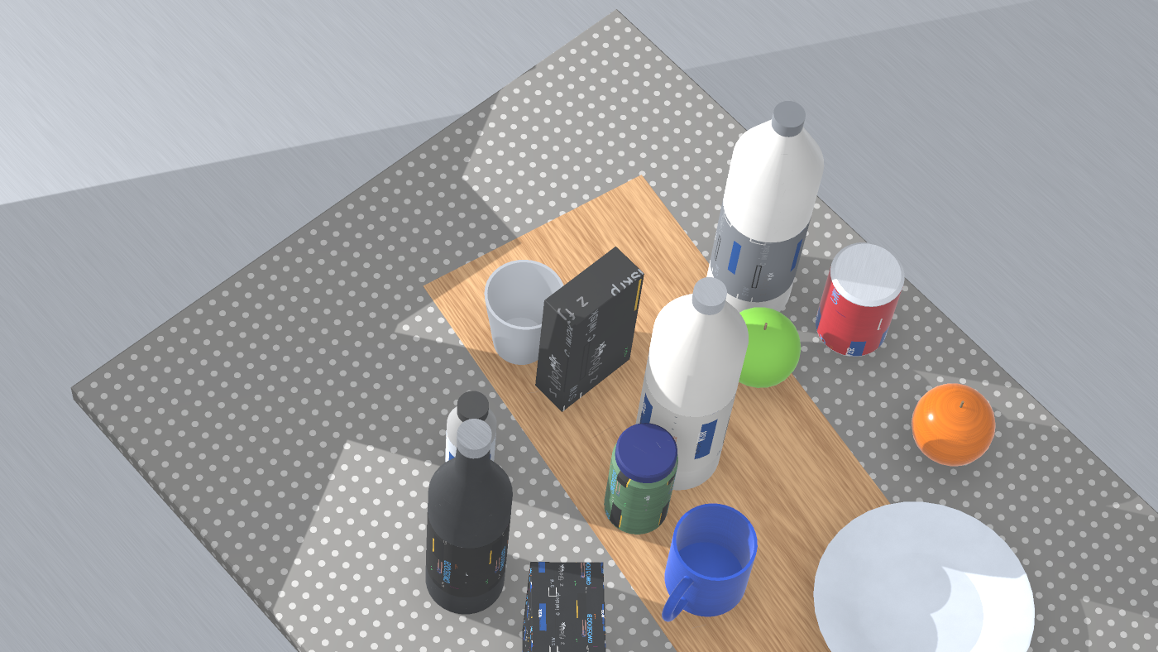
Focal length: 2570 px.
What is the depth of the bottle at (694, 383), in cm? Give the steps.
True size ≈ 8.5 cm
Edge pixels: (645, 371), (735, 393)
Size in the image = √((735 - 645)² + (393 - 371)²) = 93 px
Distance from the camera = focal length × true size / size in the image = 2570 × 8.5 / 93 = 234.9 cm
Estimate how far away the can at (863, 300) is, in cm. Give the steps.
True size ≈ 7.1 cm
Edge pixels: (825, 288), (893, 310)
Size in the image = √((893 - 825)² + (310 - 288)²) = 71 px
Distance from the camera = focal length × true size / size in the image = 2570 × 7.1 / 71 = 257.0 cm
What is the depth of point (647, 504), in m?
2.437
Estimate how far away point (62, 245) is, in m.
3.591
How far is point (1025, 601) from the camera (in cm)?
247.0
